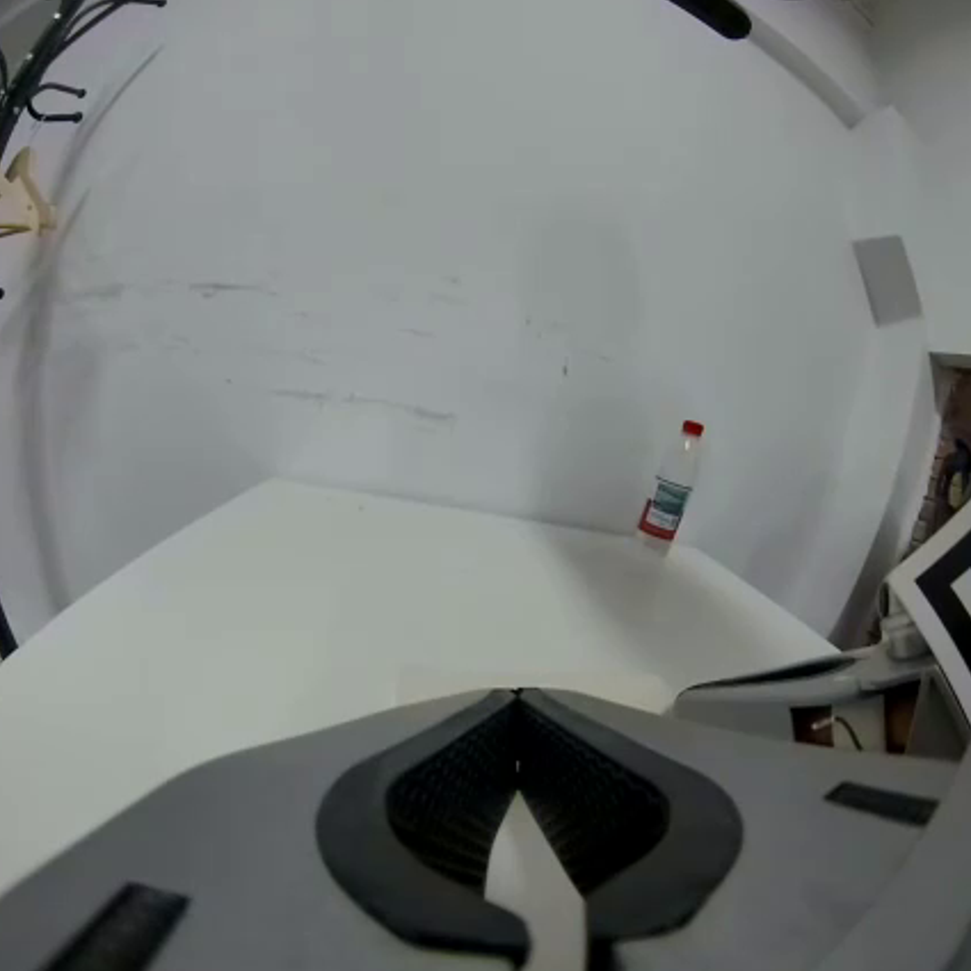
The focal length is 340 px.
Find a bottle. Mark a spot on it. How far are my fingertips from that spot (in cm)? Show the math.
Where the fingertips would meet: pixel (539, 667), depth ≈ 11.0 cm
Bottle: pixel (659, 526), depth ≈ 53.3 cm
Forward = object depth - fingertip depth = 53.3 - 11.0 = 42.3 cm
Right of the fingertips ≈ 22.4 cm
Down from the fingertips ≈ -2.5 cm
Total distance = √(forward² + right² + down²) = √(42.3² + 22.4² + (-2.5)²) = 47.9 cm
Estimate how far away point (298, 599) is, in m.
0.256
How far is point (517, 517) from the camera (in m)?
0.592
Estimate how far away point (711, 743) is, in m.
0.063
